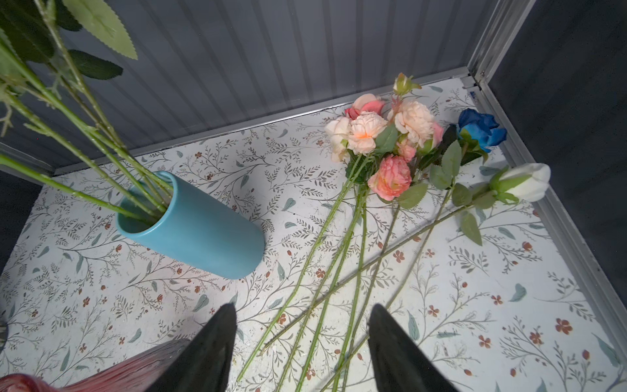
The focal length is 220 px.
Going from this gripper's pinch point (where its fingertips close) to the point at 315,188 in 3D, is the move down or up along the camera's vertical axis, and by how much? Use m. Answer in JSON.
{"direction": "up", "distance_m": 0.057}

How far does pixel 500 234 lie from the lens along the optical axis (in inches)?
12.97

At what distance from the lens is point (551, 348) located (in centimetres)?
26.9

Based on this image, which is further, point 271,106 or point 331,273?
point 271,106

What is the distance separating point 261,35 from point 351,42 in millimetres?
165

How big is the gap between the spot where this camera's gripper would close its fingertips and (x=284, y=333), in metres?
0.289

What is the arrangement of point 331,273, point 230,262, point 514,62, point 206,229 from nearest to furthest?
1. point 206,229
2. point 230,262
3. point 331,273
4. point 514,62

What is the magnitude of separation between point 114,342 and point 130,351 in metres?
0.040

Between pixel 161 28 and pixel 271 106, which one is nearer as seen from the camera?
pixel 161 28

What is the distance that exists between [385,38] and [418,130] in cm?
20.0

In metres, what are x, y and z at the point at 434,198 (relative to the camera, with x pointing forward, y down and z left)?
(0.372, 0.010, -0.221)

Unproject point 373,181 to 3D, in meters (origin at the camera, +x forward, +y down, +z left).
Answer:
(0.363, -0.016, -0.115)

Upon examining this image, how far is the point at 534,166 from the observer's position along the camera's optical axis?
0.312m

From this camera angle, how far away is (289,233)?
405mm

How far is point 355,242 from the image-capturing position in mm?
372

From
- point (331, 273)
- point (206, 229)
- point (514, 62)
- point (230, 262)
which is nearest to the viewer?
point (206, 229)

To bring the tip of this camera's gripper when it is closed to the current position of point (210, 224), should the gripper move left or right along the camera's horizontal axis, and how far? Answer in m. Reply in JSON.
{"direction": "left", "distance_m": 0.110}

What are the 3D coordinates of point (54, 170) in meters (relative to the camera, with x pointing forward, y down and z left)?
(0.649, -0.059, 0.738)

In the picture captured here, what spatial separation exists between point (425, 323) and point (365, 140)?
266 millimetres

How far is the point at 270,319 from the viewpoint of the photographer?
35.1cm

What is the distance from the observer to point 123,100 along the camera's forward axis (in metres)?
0.482

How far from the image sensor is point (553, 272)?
11.72 inches

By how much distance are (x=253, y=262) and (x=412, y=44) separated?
47.9 centimetres

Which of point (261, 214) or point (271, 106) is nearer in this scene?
point (261, 214)

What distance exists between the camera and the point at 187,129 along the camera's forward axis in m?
0.566

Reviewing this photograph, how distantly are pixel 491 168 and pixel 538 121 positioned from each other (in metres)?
0.107

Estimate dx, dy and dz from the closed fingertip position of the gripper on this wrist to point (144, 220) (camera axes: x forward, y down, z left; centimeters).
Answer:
(14.3, -2.2, 17.3)
